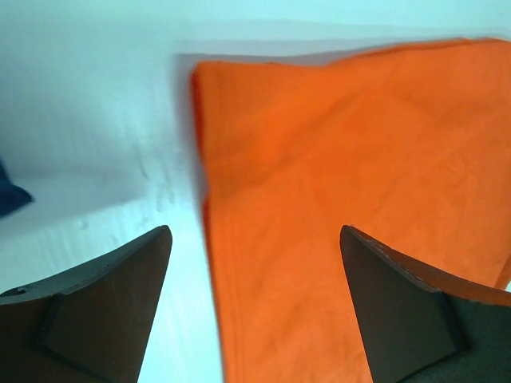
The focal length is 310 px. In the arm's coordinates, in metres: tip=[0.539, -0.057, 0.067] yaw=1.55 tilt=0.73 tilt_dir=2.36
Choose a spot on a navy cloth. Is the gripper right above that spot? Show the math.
Navy cloth: at (14, 197)
Going straight down, the gripper lands at: (215, 202)
Error right in the image ≈ -0.090 m
Error up in the image ≈ 0.025 m
Image right, in the arm's axes = (cos(yaw), sin(yaw)) = (cos(1.55), sin(1.55)) = (0.021, 1.000)
Image up, in the arm's axes = (-sin(yaw), cos(yaw)) = (-1.000, 0.021)
Move = error right × image right + error up × image up = -0.090 × (0.021, 1.000) + 0.025 × (-1.000, 0.021) = (-0.027, -0.089) m
Goal = tip + move = (0.539, -0.057) + (-0.027, -0.089) = (0.512, -0.146) m
Length of the move = √((-0.027)² + (-0.089)²) = 0.093 m
Lined up (within 0.02 m)? 0.093 ≥ 0.02, so no
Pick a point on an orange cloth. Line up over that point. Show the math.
Orange cloth: at (387, 141)
Going straight down, the gripper lands at: (215, 202)
Error right in the image ≈ 0.153 m
Error up in the image ≈ 0.019 m
Image right, in the arm's axes = (cos(yaw), sin(yaw)) = (cos(1.55), sin(1.55)) = (0.021, 1.000)
Image up, in the arm's axes = (-sin(yaw), cos(yaw)) = (-1.000, 0.021)
Move = error right × image right + error up × image up = 0.153 × (0.021, 1.000) + 0.019 × (-1.000, 0.021) = (-0.016, 0.153) m
Goal = tip + move = (0.539, -0.057) + (-0.016, 0.153) = (0.523, 0.096) m
Length of the move = √((-0.016)² + 0.153²) = 0.154 m
Lined up to begin with (within 0.02 m)? 0.154 ≥ 0.02, so no
